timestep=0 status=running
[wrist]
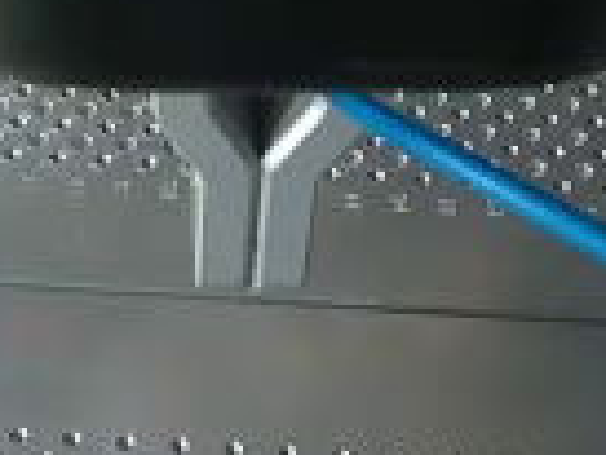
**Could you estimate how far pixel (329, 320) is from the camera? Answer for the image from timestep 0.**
Approximately 0.541 m.

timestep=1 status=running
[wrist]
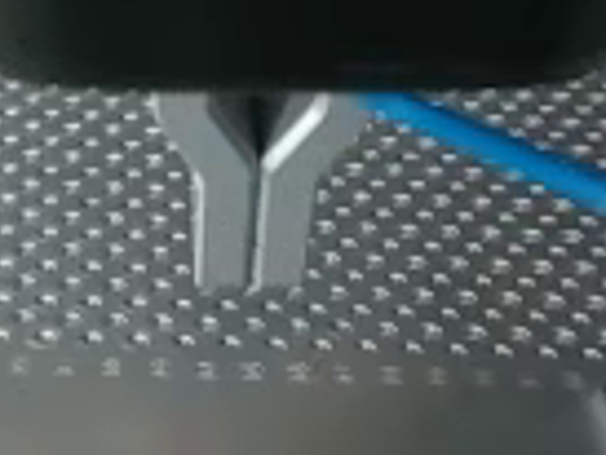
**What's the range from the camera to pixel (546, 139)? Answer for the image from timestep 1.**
Roughly 0.707 m from the viewpoint.

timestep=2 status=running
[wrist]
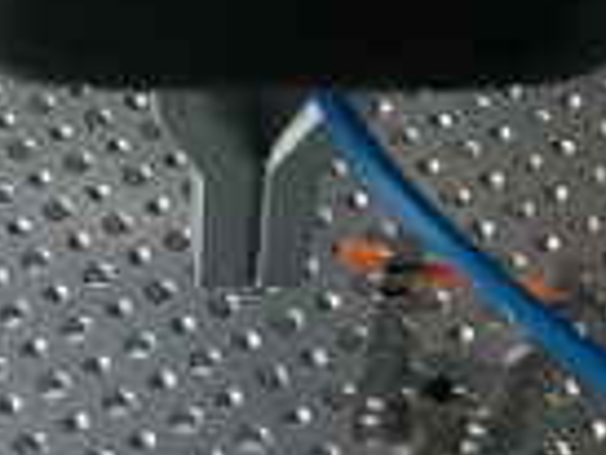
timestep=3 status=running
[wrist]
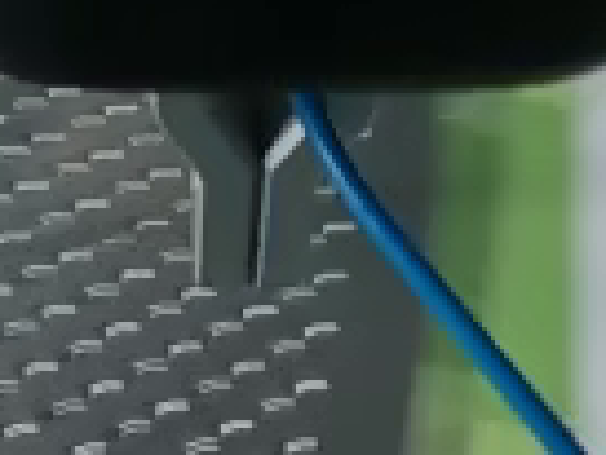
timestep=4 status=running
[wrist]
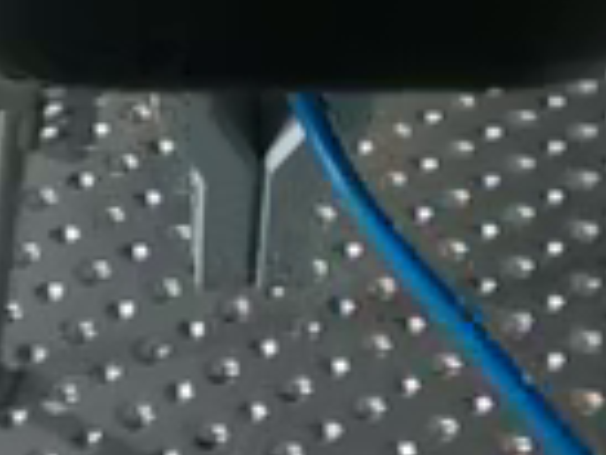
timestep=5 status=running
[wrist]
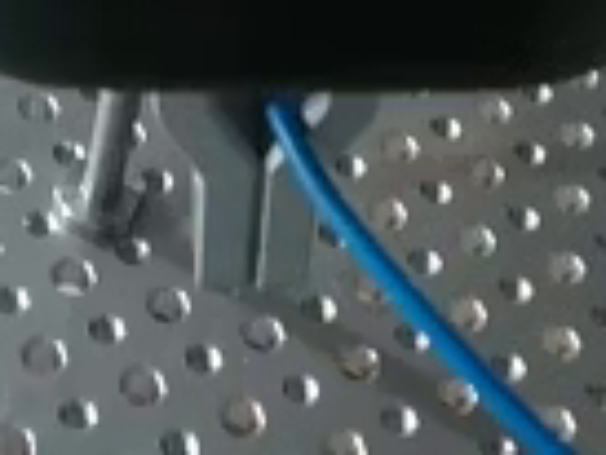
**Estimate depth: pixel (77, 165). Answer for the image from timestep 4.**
About 0.385 m.

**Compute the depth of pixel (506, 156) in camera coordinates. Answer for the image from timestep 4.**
I'd estimate 0.430 m.

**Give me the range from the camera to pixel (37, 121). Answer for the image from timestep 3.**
Depth: 0.427 m.

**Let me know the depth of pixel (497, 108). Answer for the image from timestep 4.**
Maybe 0.441 m.

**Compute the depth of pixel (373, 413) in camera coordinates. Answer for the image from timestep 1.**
About 0.570 m from the camera.

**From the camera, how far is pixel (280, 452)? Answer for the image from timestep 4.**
Somewhere near 0.350 m.

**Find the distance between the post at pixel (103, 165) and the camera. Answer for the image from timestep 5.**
0.264 m.

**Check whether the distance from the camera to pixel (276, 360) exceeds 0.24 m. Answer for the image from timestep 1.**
Yes

